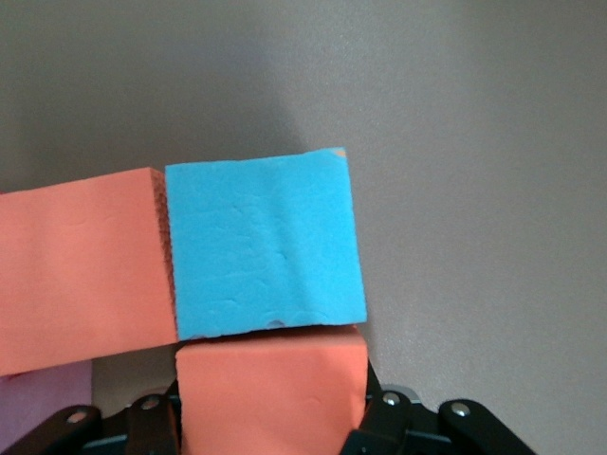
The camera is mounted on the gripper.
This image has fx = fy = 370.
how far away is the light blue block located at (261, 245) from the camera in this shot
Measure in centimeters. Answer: Estimated at 11.9 centimeters.
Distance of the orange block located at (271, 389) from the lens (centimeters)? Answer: I'd estimate 11.0 centimeters.
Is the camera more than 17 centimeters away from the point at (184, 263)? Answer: nope
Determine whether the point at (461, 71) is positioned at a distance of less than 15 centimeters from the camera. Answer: nope
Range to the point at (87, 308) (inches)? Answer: Approximately 4.5 inches.
